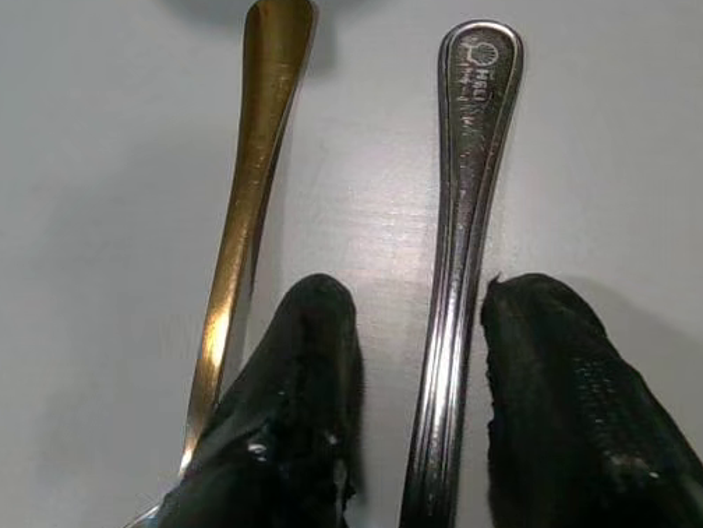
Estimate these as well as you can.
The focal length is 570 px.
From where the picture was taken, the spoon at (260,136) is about 0.13 metres away.
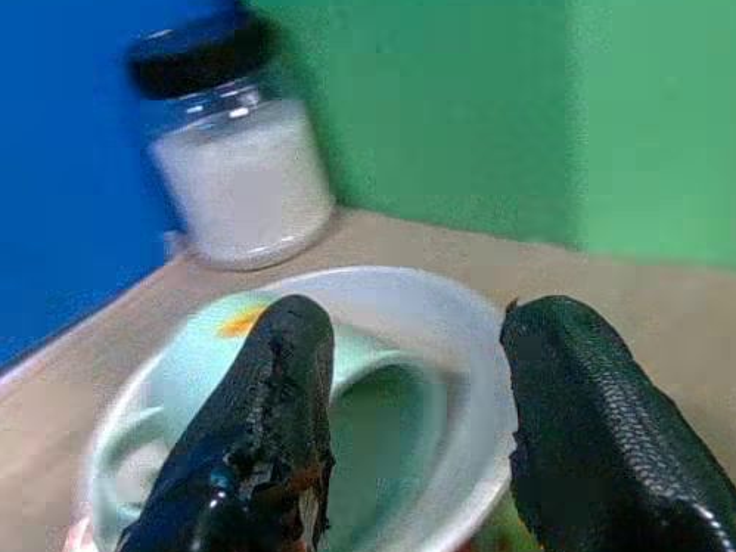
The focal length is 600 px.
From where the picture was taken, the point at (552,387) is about 0.08 metres away.
